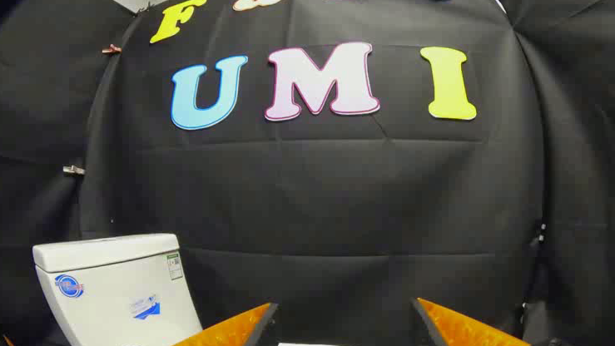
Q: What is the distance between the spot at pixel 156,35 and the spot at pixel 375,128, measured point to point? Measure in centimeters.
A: 117.6 cm
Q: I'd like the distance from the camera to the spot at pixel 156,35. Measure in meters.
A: 0.980 m
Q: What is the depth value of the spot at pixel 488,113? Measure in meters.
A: 0.688 m
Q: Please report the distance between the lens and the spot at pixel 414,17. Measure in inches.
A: 30.2 in
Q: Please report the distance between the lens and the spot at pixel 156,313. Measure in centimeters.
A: 43.4 cm
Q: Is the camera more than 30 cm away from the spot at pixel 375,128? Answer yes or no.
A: Yes
